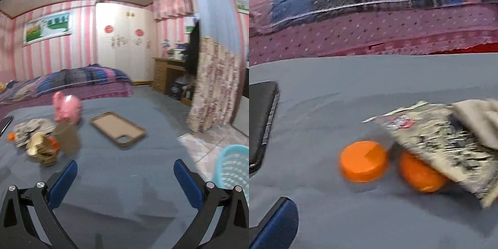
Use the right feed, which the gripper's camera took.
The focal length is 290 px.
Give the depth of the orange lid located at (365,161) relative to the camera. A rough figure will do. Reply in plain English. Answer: The orange lid located at (365,161) sits about 0.23m away.
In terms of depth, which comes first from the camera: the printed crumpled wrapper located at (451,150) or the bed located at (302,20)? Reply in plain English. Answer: Looks like the printed crumpled wrapper.
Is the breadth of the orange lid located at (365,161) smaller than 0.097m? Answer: Yes
